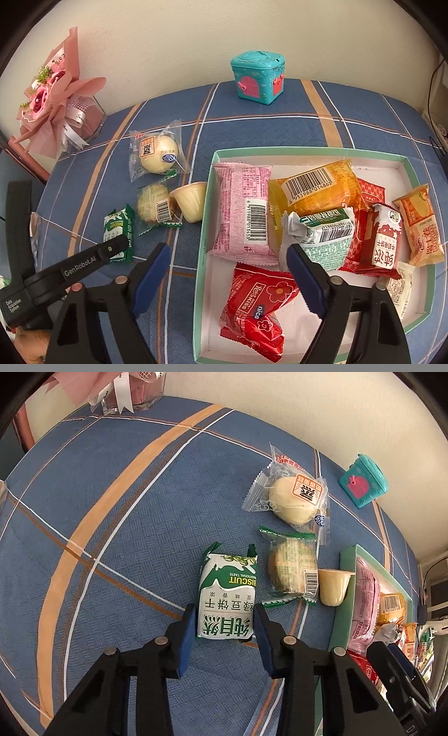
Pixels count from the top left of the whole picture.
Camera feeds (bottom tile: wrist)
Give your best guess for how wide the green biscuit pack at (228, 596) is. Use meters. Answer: About 0.039 meters.
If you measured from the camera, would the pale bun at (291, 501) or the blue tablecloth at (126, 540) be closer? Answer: Going with the blue tablecloth.
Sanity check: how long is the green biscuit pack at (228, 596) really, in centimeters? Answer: I make the green biscuit pack at (228, 596) about 6.0 centimeters.
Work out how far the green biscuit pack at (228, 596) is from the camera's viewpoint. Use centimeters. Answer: I'd estimate 11.5 centimeters.
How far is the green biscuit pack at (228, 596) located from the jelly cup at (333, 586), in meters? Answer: About 0.110 meters apart.
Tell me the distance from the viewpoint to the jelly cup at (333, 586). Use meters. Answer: Roughly 0.145 meters.
